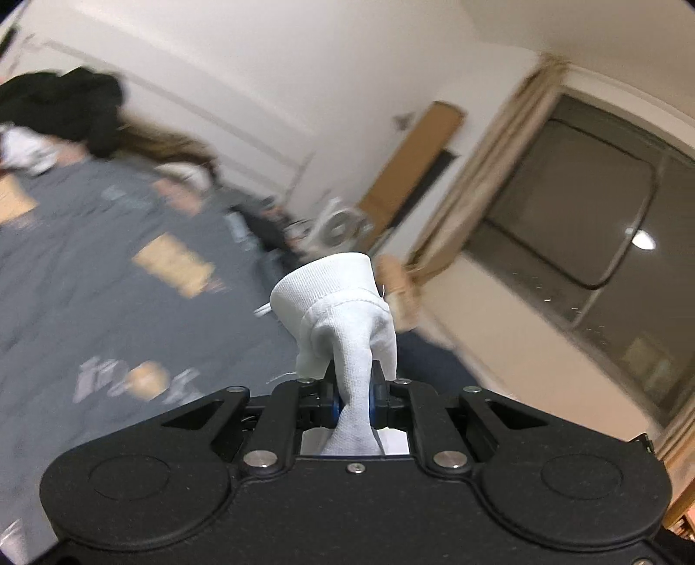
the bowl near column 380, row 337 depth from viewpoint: Bowl not visible
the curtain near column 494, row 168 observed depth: 1.6 m
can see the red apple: 0
